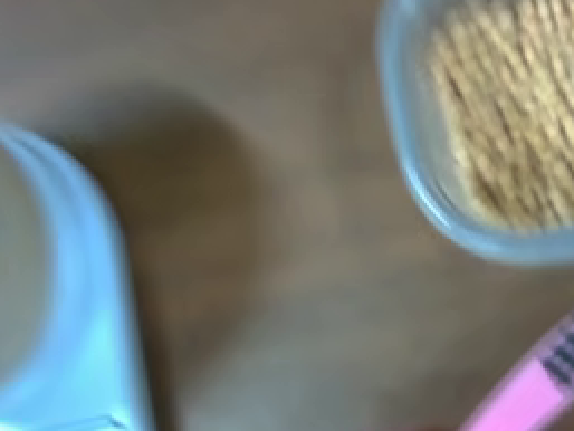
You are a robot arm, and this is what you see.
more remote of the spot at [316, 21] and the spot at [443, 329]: The spot at [316, 21]
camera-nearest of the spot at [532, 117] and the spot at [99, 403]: The spot at [532, 117]
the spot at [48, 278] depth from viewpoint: 332 mm
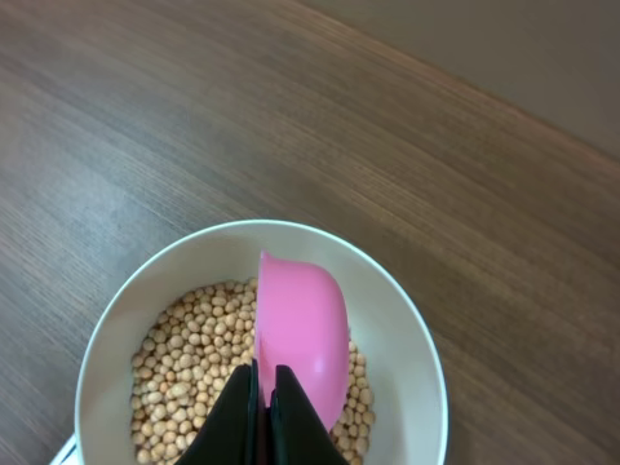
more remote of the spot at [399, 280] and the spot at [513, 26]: The spot at [513, 26]
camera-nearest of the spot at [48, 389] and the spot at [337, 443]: The spot at [337, 443]
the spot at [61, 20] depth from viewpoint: 405 mm
